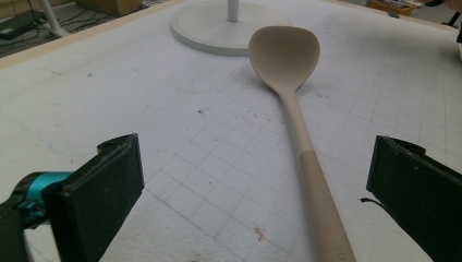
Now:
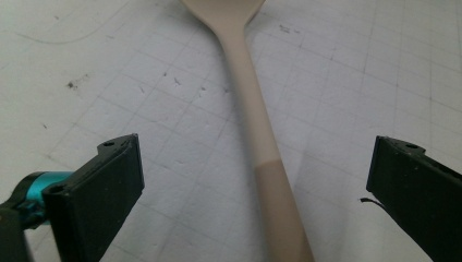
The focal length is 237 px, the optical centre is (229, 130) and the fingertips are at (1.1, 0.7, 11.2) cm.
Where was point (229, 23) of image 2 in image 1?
[285, 88]
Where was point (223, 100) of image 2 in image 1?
[281, 127]
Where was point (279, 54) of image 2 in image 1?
[315, 107]
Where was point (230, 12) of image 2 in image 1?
[286, 83]
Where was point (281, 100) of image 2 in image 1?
[316, 131]
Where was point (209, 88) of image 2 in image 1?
[273, 120]
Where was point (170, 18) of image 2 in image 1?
[251, 84]
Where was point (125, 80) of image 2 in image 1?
[227, 112]
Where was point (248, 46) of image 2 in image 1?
[296, 101]
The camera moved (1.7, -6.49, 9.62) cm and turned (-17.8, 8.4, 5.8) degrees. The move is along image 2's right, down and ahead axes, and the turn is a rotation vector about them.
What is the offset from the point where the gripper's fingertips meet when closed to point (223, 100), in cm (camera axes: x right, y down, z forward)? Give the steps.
In image 1: (281, 127)
Lens distortion: small
Corrected for the turn = (281, 127) rotated by (17.8, -8.4, -5.8) degrees = (243, 48)
Shift in y = 48 - 100 = -52 px
Pixels from centre = 48 - 130 = -82 px
Depth = (focal length * move down - pixels from centre * move ahead) / shift = (237 * (-6.49) - (-82) * 9.62) / (-52) = (-1538.13 - (-788.84)) / (-52) = -749.29 / (-52) = 14.4 cm
Right of the camera = (x - centre x) * depth / focal length = (223 - 229) * 14.4 / 237 = -0.4 cm
Down from the camera = (y - centre y) * depth / focal length = (100 - 130) * 14.4 / 237 = -1.8 cm
Offset = (right, down, depth) - fingertips = (-0.4, -1.8, 14.4) - (1.1, 0.7, 11.2) = (-1.5, -2.5, 3.2) cm
Is that point where the fingertips would close? no
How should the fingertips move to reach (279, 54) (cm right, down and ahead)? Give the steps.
In image 1: (315, 107)
Lens distortion: small
Corrected for the turn = (315, 107) rotated by (17.8, -8.4, -5.8) degrees = (276, 23)
Shift in y = 23 - 54 = -31 px
Pixels from centre = 23 - 130 = -107 px
Depth = (focal length * move down - pixels from centre * move ahead) / shift = (237 * (-6.49) - (-107) * 9.62) / (-31) = (-1538.13 - (-1029.34)) / (-31) = -508.79 / (-31) = 16.4 cm
Right of the camera = (x - centre x) * depth / focal length = (279 - 229) * 16.4 / 237 = 3.5 cm
Down from the camera = (y - centre y) * depth / focal length = (54 - 130) * 16.4 / 237 = -5.3 cm
Offset = (right, down, depth) - fingertips = (3.5, -5.3, 16.4) - (1.1, 0.7, 11.2) = (2.4, -6.0, 5.2) cm
Is that point where the fingertips would close? no
